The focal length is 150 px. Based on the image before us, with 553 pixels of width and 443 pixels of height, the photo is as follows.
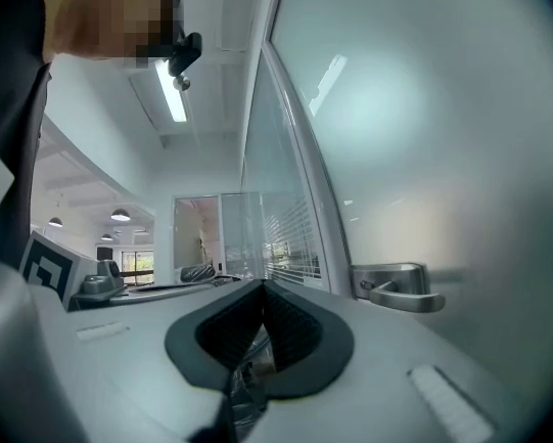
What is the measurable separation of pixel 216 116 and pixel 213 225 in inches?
87.34

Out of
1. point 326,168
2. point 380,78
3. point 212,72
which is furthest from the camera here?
point 212,72

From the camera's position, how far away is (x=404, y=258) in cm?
25.4

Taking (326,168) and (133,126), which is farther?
(133,126)

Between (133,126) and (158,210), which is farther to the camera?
(158,210)

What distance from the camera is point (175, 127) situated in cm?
248.0

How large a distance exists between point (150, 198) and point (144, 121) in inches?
61.75

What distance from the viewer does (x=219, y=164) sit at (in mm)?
3142

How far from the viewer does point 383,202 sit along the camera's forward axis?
0.963 ft

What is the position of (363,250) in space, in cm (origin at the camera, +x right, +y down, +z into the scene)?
(21.3, 7.3, 35.6)

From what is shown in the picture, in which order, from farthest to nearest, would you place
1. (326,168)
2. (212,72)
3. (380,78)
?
(212,72), (326,168), (380,78)

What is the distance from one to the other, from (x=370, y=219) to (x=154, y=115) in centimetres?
363.7

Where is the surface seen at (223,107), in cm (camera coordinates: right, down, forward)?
(-96.4, -207.2, 230.3)

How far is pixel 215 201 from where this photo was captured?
300.0 cm

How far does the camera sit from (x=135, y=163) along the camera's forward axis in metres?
2.014

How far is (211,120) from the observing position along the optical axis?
250.7 centimetres

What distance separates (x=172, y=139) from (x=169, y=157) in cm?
42.2

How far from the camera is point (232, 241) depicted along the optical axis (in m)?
2.876

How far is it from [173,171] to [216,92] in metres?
1.901

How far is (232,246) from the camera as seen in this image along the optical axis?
9.381ft

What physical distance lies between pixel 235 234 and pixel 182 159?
6.999 ft

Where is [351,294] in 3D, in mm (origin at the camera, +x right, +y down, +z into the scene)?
(191, 188, 365)
